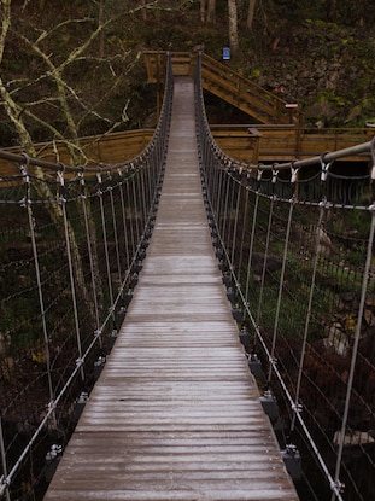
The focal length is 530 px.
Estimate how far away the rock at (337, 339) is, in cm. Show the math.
Edges: (324, 339), (347, 351)
Real size ≈ 31.7 cm
Size in the image = √((347 - 324)² + (351 - 339)²) = 26 px
Depth = focal length · real size / size in the image = 530 · 31.7 / 26 = 646.2 cm
